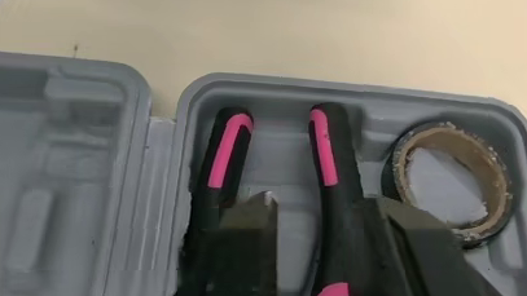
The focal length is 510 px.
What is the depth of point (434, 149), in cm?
17.4
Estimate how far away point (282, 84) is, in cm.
16.9
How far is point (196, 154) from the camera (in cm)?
16.3
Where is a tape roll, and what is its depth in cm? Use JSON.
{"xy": [440, 137], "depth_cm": 17.2}
